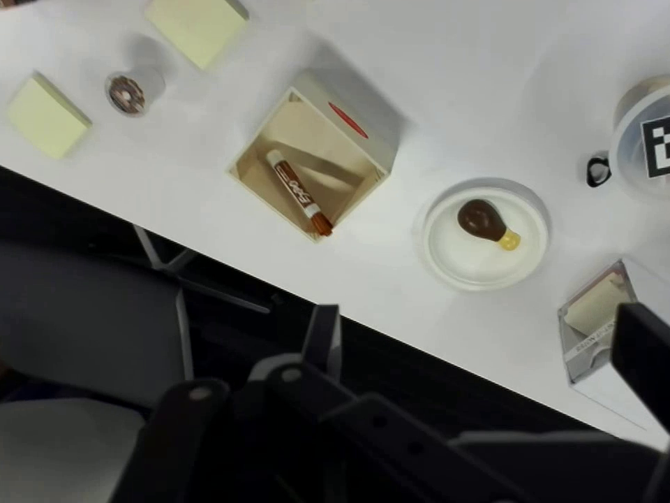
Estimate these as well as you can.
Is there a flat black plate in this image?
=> No
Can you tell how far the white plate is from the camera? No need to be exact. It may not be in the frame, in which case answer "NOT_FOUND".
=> Estimated at 651 millimetres.
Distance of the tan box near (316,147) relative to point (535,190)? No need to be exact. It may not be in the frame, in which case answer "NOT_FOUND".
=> Looks like 259 millimetres.
